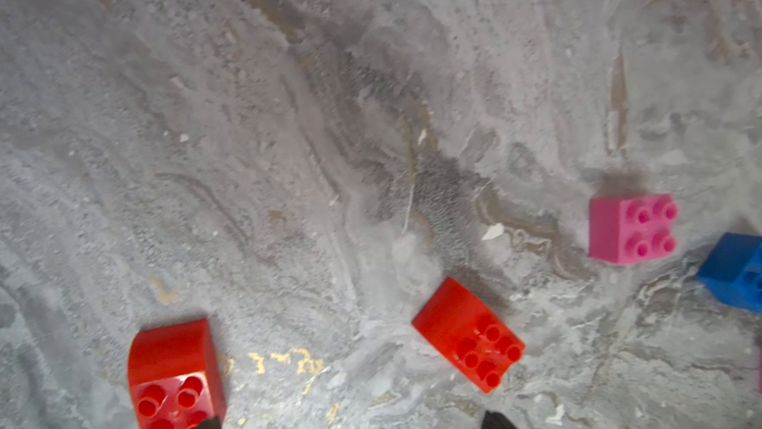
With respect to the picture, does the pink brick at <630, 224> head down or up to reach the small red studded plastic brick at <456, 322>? Down
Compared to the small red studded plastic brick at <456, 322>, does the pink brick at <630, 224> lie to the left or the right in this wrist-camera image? Right
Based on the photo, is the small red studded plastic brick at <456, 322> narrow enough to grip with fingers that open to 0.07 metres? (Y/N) Y
